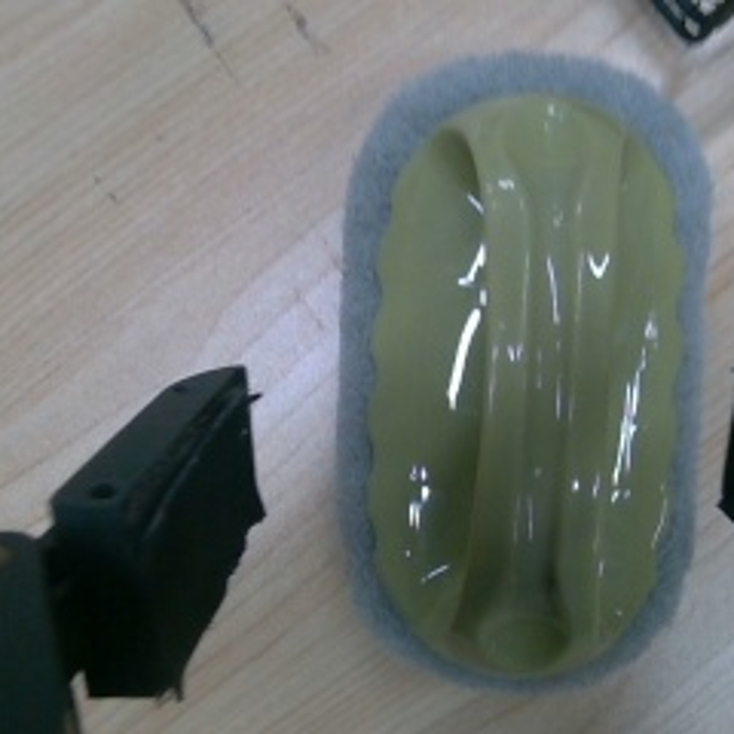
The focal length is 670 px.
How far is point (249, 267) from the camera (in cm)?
16.2
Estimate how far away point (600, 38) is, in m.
0.16
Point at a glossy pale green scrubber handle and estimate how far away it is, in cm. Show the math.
Pixel: (518, 558)
Opposite edges: (505, 674), (544, 100)
Apparent span = sqrt((544 - 505)**2 + (674 - 100)**2) = 575 px
True span ~ 10.4 cm
Depth = focal length * true span / apparent span = 670 * 10.4 / 575 = 12.1 cm
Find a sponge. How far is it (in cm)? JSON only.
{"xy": [500, 656], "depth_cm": 12.0}
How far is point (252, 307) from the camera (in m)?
0.16
